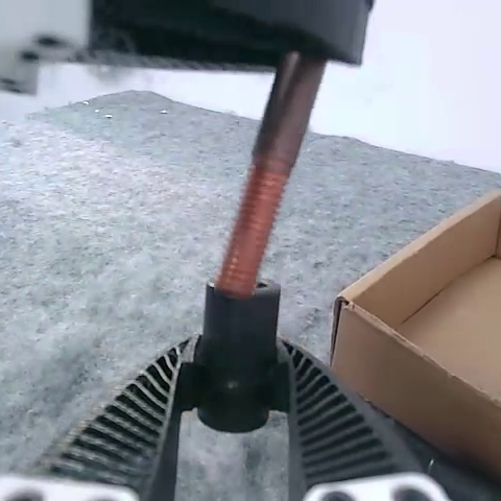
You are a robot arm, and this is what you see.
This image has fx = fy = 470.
(1) Estimate the camera's range to the long copper hex-head bolt located at x=284, y=124. (Unit: centimetres)
Solution: 9.1 centimetres
(2) Estimate the actual length of the long copper hex-head bolt located at x=284, y=124. (Unit: centimetres)
Solution: 5.2 centimetres
